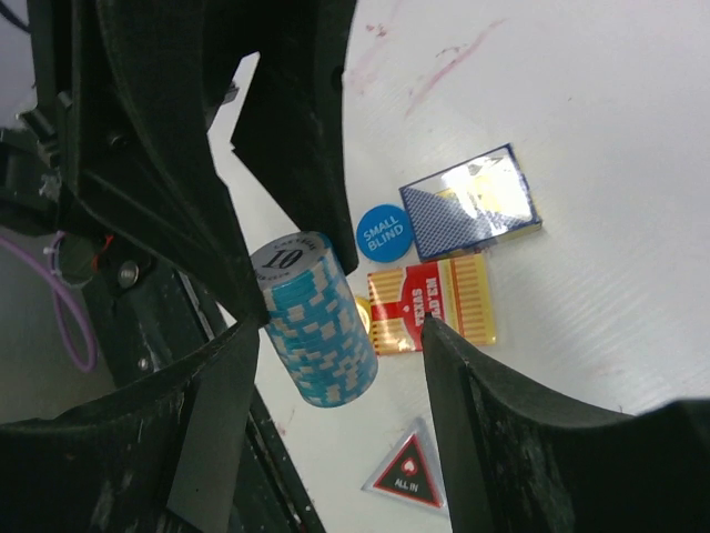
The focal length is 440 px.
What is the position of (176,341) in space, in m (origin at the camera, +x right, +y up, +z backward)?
(-0.185, -0.074, -0.442)

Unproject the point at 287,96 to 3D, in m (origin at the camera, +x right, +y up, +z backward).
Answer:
(-0.024, 0.060, -0.150)

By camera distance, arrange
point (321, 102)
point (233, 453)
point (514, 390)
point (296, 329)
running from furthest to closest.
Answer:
point (296, 329) → point (321, 102) → point (233, 453) → point (514, 390)

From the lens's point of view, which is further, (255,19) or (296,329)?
(296,329)

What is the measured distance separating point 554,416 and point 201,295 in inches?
16.92

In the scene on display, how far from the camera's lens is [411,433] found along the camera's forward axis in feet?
1.079

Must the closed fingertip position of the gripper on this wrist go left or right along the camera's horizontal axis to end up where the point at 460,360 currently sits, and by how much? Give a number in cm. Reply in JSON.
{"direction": "right", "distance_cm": 3.0}

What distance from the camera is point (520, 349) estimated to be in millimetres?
314

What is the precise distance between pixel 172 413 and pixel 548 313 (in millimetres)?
288

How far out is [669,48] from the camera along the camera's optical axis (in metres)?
0.308

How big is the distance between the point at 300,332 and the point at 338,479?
23.4 cm

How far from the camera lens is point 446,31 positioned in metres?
0.381

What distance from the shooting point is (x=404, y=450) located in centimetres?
32.8

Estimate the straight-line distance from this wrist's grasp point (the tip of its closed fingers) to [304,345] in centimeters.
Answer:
3.0

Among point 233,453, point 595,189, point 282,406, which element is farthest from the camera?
point 282,406

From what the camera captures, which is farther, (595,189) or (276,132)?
(595,189)

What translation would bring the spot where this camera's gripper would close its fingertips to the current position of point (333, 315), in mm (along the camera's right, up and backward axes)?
(-4, 1, -22)

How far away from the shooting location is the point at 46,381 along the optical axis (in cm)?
51.1

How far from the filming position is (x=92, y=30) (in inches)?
3.92

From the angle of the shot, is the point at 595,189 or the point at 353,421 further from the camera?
the point at 353,421

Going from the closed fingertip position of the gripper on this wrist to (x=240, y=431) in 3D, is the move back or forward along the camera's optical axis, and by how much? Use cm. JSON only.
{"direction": "back", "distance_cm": 2.7}

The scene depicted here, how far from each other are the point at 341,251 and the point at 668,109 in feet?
0.903

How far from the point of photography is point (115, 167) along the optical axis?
14.0 centimetres

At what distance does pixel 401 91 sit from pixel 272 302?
0.293 m

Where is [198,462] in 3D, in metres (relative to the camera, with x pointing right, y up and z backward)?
(-0.034, -0.041, -0.091)

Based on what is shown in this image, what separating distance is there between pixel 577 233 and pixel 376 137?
18.7 centimetres

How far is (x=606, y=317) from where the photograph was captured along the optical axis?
0.296 m
